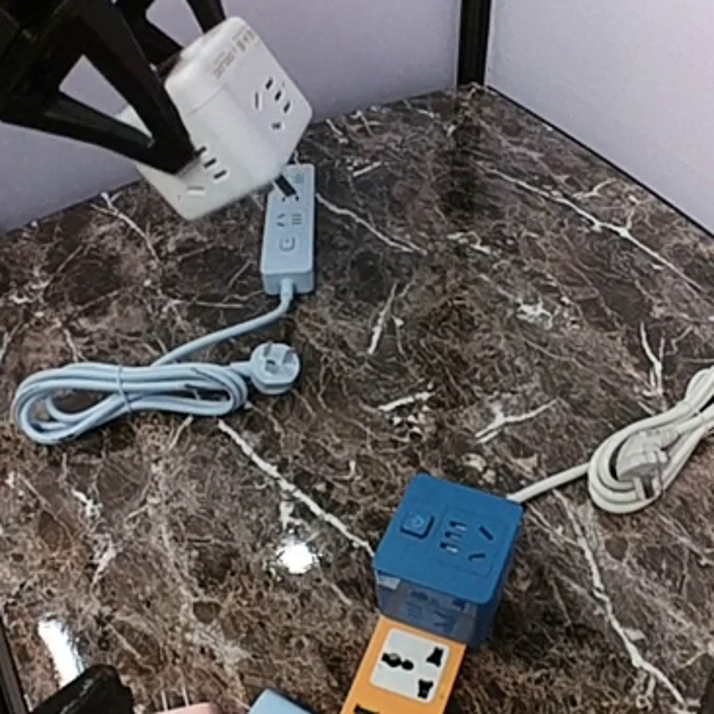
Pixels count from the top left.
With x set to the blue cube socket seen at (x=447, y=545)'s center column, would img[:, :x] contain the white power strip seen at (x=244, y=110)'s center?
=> yes
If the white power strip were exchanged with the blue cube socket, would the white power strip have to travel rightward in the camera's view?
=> yes
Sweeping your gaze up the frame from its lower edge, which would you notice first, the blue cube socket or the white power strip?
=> the blue cube socket
